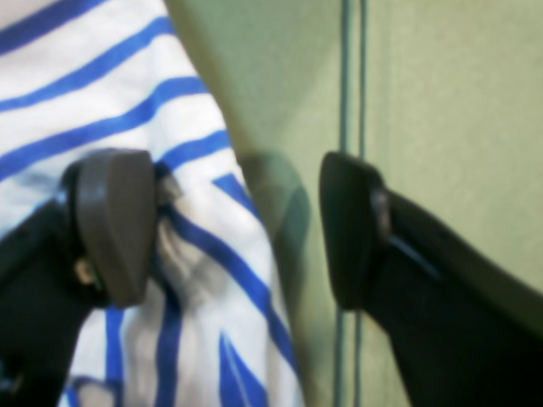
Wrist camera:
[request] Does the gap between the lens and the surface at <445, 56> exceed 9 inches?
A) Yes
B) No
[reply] B
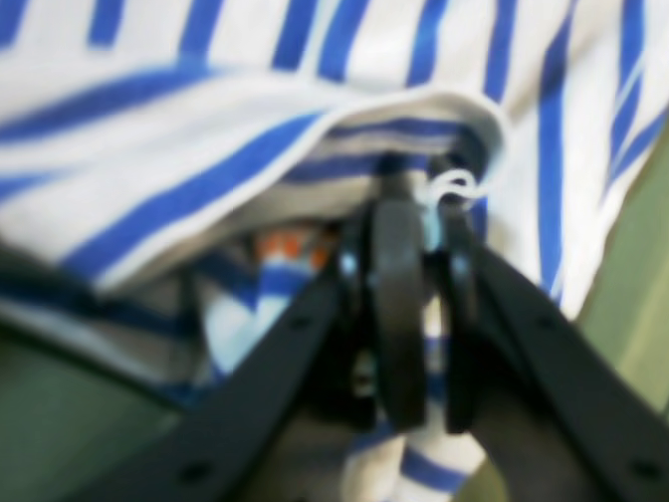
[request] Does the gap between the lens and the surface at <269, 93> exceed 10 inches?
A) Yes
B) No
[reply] B
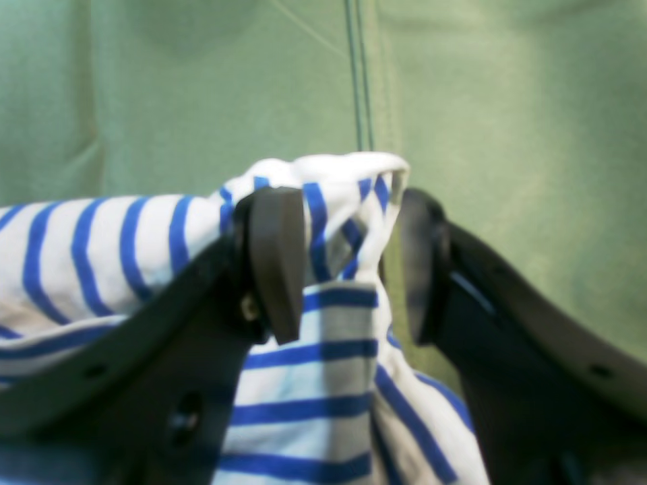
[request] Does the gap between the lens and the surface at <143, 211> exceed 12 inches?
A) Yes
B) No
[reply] B
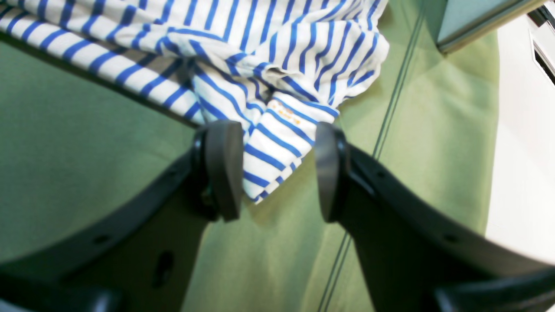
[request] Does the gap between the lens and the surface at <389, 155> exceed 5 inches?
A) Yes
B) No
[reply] A
